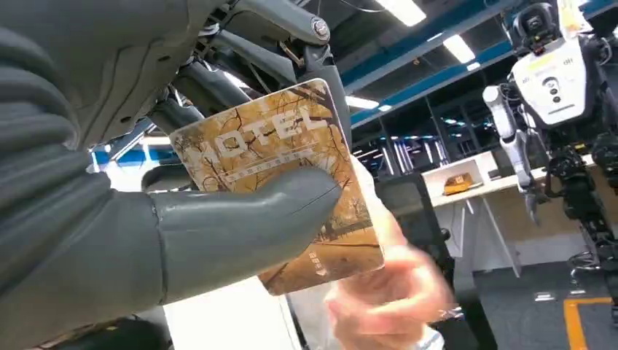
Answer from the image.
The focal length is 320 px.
How far does the point at (264,297) lie from the point of view of this shot? Measure in cm. Answer: The estimated depth of the point at (264,297) from the camera is 50.0 centimeters.
the depth at the point at (285,317)? Measure in cm. Answer: Looking through the camera, the point at (285,317) is about 51.2 centimeters away.
From the point at (285,317), how far is the point at (264,297)? Measure in cm. Answer: distance from the point at (285,317) to the point at (264,297) is roughly 5.0 centimeters
